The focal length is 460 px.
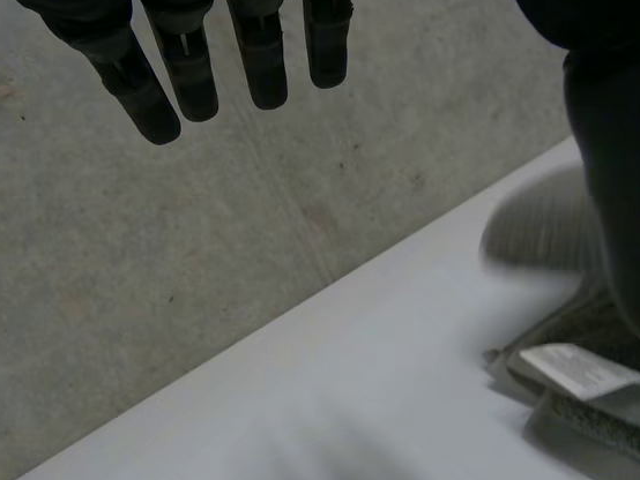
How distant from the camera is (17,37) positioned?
1.795ft

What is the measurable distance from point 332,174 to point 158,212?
0.253 m

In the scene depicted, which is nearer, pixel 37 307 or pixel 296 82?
pixel 37 307

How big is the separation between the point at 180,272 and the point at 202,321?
0.073 meters

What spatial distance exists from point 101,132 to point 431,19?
537 millimetres

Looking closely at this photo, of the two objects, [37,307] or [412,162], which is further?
[412,162]

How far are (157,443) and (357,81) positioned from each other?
56.0 centimetres

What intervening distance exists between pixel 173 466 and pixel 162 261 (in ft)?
0.894

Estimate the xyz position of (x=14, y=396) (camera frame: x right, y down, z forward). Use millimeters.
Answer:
(-368, 189, 553)

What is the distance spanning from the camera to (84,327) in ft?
1.896

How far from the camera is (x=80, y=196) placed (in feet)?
1.883

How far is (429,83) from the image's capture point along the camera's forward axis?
0.747 metres

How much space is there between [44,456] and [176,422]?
20.5 cm

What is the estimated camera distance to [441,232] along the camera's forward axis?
68.3 cm

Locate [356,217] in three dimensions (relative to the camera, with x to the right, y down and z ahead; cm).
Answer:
(5.7, -3.5, 70.6)

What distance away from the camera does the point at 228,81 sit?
0.634 m

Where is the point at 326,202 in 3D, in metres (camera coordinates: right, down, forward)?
(0.010, -0.056, 0.689)

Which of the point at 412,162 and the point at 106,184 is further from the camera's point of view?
the point at 412,162

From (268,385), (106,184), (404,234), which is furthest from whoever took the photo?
(404,234)

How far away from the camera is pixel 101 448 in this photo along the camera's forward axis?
1.715ft

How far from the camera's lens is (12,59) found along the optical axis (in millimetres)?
546

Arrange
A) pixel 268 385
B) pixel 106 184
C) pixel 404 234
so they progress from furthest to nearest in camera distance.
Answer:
pixel 404 234, pixel 106 184, pixel 268 385

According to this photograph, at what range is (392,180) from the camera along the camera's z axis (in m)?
0.727
